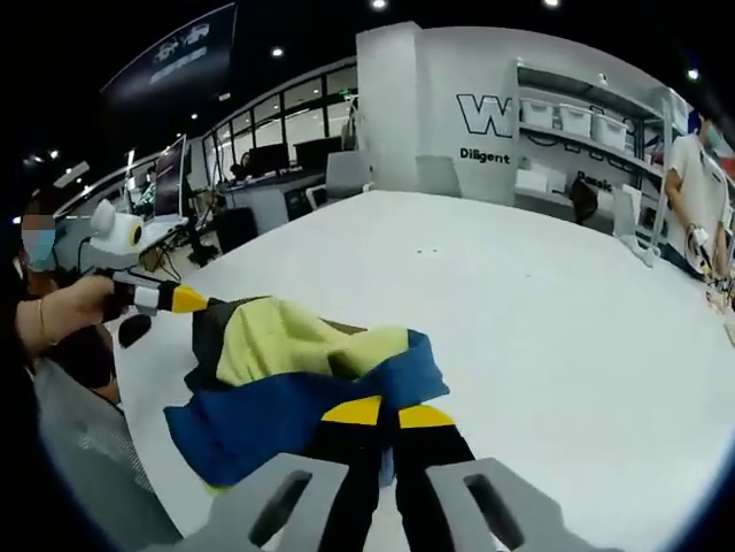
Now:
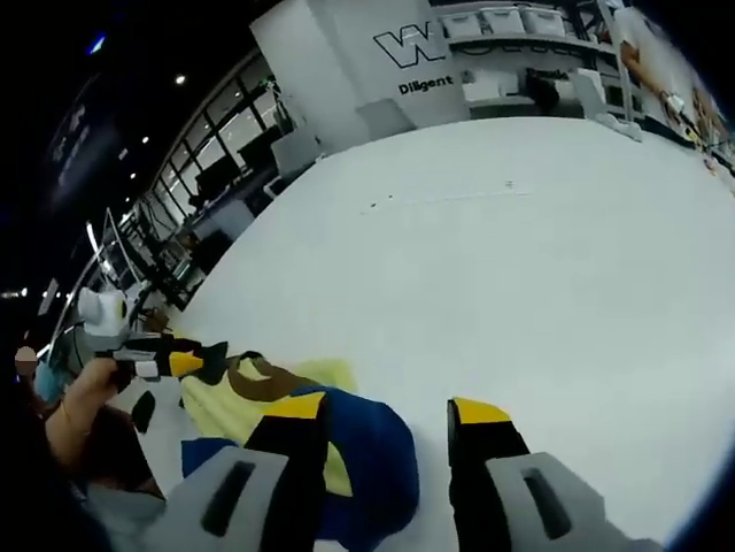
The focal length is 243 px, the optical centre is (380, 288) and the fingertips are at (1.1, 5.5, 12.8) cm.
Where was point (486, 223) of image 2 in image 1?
[502, 296]
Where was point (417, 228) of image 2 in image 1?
[447, 281]
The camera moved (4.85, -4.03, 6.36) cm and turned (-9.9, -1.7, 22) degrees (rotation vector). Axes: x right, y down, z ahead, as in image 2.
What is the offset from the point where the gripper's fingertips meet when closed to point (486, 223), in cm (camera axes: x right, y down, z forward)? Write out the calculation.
Same point in image 1: (502, 296)
Lens distortion: too large to triangulate
Depth by eye ≈ 26.8 cm
Right of the camera ≈ 12.8 cm
Down from the camera ≈ -7.8 cm
Offset = (right, down, depth) - fingertips = (12.8, -7.8, 26.8) - (1.1, 5.5, 12.8) = (11.7, -13.3, 14.0) cm
Between the fingers? no
